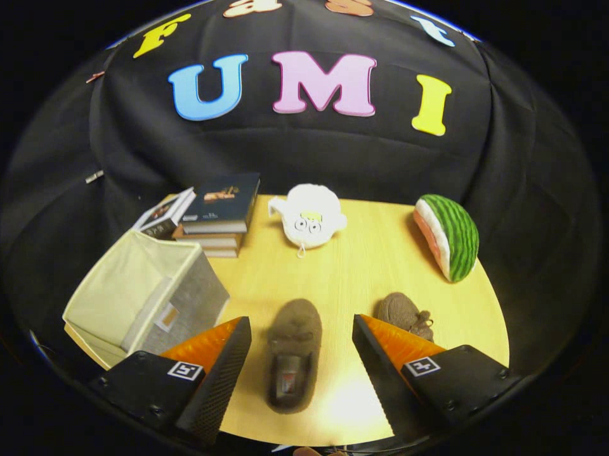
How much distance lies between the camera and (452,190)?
0.78 metres

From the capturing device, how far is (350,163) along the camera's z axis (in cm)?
74.5

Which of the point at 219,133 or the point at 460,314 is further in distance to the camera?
the point at 219,133

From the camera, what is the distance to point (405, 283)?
0.41 m

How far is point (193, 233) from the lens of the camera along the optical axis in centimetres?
43.2

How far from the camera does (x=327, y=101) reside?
57.7 centimetres

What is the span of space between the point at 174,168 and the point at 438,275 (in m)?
1.03

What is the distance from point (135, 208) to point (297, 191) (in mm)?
899

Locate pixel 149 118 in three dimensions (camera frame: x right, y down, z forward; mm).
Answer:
(-631, -530, 549)

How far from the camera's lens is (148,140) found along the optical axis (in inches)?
24.41

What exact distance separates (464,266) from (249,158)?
79.3 centimetres

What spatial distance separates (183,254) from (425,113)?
2.896ft

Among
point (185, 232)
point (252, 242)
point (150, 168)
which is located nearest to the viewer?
point (185, 232)

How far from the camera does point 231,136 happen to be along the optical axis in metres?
0.68

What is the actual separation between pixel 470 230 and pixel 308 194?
409mm

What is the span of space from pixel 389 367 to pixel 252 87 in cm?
81.2

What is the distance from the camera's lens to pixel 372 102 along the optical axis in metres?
0.56

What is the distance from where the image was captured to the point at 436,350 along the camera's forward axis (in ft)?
0.24

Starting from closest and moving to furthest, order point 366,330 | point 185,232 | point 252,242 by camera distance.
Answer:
point 366,330 → point 185,232 → point 252,242

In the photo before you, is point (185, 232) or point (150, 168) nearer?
point (185, 232)

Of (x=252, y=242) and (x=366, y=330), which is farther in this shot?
(x=252, y=242)

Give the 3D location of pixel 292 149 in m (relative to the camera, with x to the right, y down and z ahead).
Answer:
(-0.043, -0.332, 0.719)

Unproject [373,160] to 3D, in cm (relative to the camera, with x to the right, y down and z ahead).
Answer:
(26.2, -29.8, 72.9)
